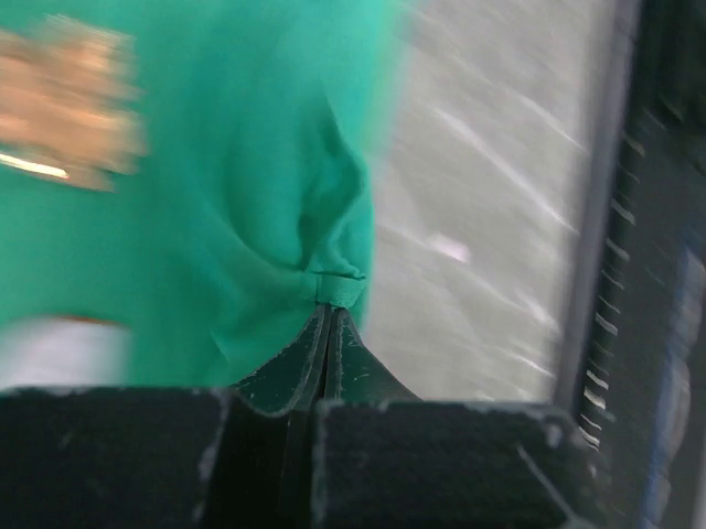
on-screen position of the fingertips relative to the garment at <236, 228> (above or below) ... Below
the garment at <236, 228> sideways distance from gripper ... Left: 3.3 cm
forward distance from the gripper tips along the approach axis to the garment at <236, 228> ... 2.2 cm
